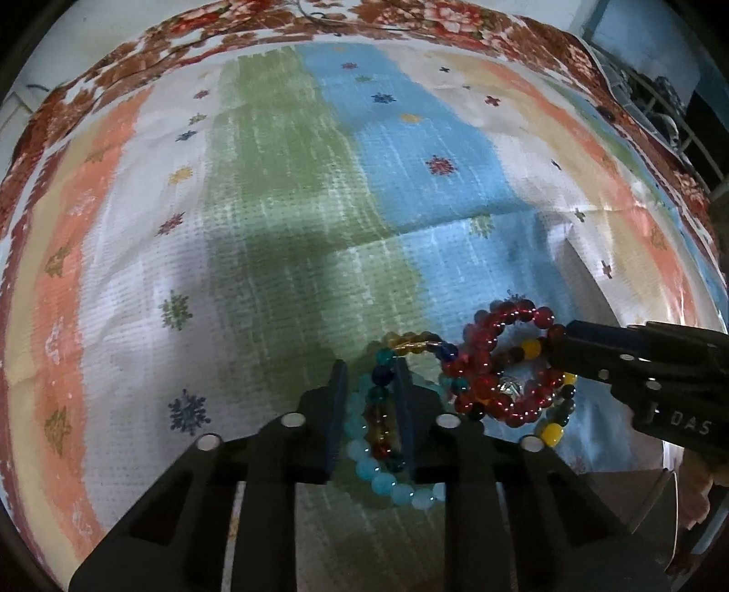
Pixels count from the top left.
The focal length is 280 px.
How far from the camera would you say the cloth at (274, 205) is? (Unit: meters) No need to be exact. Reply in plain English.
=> Measured from the camera, the cloth at (274, 205) is 0.16 m away.
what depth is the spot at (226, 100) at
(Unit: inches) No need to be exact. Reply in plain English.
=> The depth of the spot at (226, 100) is 8 in.
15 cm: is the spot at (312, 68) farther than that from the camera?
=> Yes.
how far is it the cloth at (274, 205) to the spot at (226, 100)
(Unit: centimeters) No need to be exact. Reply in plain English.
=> distance from the cloth at (274, 205) to the spot at (226, 100) is roughly 18 cm
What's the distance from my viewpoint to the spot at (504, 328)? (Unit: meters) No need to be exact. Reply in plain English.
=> Measured from the camera, the spot at (504, 328) is 0.15 m away.
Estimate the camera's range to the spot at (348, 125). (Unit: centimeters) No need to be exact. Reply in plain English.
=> The spot at (348, 125) lies at roughly 19 cm from the camera.
